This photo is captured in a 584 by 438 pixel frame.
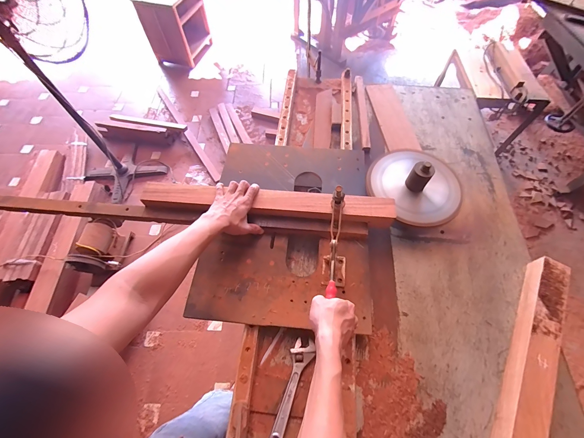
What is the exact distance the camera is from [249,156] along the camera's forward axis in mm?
788

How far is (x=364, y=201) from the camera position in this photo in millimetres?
641

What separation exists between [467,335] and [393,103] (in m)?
0.765

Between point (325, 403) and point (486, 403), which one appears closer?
point (325, 403)

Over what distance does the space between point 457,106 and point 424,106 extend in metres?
0.114

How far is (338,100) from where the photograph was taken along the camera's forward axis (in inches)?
38.15

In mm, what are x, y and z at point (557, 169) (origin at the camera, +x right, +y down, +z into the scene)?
(1757, -325, 1784)

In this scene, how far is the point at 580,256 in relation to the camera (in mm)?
1516

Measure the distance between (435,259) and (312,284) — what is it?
0.331 m

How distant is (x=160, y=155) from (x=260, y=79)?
1091 millimetres

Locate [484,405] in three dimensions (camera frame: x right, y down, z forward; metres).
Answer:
(0.384, 0.372, 0.536)

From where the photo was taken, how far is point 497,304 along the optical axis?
0.634 meters

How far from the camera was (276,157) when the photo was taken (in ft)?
2.581

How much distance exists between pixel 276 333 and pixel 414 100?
918 mm

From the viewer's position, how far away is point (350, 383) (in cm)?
53.0

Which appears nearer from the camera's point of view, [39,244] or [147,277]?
[147,277]

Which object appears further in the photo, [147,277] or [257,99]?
[257,99]

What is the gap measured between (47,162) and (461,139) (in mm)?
2290

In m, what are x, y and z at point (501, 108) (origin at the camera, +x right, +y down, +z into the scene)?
(1.164, -0.612, 1.494)

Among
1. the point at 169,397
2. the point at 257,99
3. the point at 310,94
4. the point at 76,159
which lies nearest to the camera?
the point at 310,94

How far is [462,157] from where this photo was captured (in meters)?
0.843

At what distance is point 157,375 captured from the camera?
1240 millimetres

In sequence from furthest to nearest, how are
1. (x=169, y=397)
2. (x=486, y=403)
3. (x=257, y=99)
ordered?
(x=257, y=99), (x=169, y=397), (x=486, y=403)
